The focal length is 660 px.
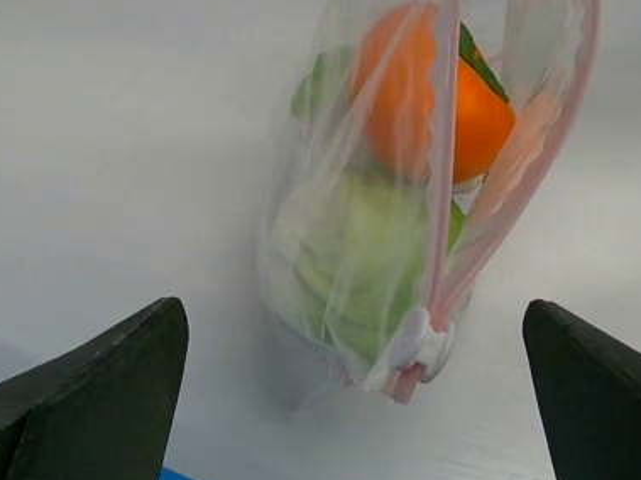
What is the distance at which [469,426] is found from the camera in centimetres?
38.8

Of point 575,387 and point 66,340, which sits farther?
point 66,340

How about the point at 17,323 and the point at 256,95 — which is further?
the point at 256,95

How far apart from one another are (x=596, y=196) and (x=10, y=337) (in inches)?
16.34

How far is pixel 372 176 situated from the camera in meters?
0.288

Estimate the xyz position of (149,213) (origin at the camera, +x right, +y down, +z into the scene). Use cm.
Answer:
(-12.5, -1.9, 49.5)

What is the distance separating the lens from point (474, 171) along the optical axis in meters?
0.278

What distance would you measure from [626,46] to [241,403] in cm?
41.8

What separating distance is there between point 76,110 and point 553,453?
0.516m

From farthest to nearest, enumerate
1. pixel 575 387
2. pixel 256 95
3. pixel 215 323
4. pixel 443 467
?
1. pixel 256 95
2. pixel 215 323
3. pixel 443 467
4. pixel 575 387

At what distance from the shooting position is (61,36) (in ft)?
1.993

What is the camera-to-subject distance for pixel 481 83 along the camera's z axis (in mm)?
269

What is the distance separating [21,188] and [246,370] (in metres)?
0.241

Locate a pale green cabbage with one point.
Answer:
[352, 237]

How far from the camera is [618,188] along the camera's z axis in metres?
0.460

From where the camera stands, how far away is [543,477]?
1.206 feet

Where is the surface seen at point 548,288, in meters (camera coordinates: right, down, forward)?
(0.151, 0.032, 0.427)

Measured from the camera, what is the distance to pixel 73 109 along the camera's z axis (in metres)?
0.559
